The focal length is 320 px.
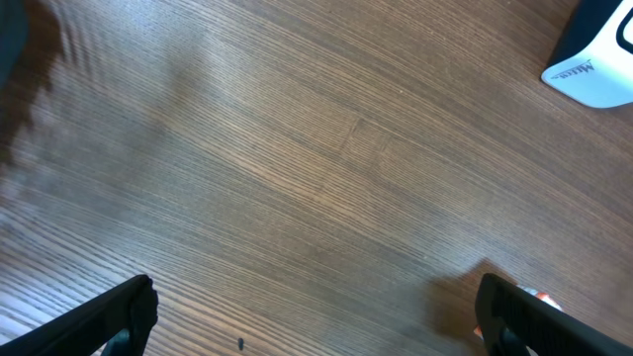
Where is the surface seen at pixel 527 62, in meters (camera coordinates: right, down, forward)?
(0.224, -0.123, 0.338)

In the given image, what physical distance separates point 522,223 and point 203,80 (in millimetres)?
366

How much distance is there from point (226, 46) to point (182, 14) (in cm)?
4.7

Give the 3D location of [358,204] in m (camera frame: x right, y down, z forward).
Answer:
(0.042, 0.026, 0.325)

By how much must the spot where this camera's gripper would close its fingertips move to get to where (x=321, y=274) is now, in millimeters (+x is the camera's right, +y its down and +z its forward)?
(6, 64, 231)

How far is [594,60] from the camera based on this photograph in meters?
0.287

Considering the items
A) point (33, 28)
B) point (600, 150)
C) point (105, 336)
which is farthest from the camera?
point (600, 150)

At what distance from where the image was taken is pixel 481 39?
0.329 metres

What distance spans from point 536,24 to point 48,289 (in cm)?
55.0

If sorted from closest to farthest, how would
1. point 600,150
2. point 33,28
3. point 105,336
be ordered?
point 105,336 < point 33,28 < point 600,150

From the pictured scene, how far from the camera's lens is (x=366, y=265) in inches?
13.04

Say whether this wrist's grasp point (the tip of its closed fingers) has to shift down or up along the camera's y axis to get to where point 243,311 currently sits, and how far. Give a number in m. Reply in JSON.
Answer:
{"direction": "down", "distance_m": 0.098}

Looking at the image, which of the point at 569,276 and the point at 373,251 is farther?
the point at 569,276

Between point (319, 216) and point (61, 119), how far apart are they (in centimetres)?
25.0

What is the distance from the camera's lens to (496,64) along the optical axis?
33.3cm

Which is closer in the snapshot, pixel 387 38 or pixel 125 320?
pixel 125 320

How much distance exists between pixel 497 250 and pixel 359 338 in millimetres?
179

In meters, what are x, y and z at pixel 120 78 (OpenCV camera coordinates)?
(-0.178, -0.090, 0.287)

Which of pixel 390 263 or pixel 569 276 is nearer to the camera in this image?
pixel 390 263

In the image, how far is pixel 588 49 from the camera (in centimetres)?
28.2

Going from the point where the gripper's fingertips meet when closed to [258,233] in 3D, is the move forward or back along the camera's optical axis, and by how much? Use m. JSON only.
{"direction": "forward", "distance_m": 0.219}

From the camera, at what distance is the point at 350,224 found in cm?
32.6

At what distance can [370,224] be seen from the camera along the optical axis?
12.94 inches

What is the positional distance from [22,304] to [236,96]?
0.897 feet

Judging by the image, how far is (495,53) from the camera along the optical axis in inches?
13.09

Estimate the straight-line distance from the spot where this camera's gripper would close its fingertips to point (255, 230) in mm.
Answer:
227

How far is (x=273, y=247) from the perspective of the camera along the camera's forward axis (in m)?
0.317
